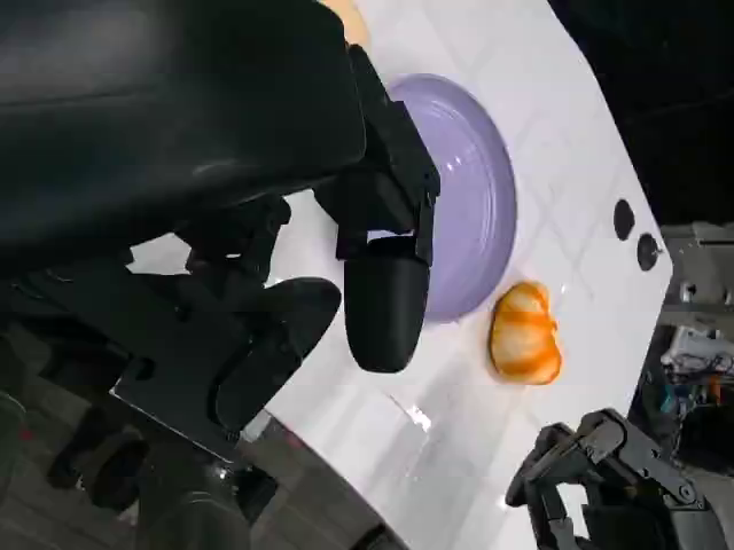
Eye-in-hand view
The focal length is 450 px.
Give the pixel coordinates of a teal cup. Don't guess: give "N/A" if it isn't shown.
N/A
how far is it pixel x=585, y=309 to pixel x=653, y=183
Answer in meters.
Somewhere around 0.578 m.
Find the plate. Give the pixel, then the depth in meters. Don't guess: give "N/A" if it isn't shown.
x=476, y=212, 0.418 m
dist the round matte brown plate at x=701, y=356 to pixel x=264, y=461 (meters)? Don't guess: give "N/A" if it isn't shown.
N/A
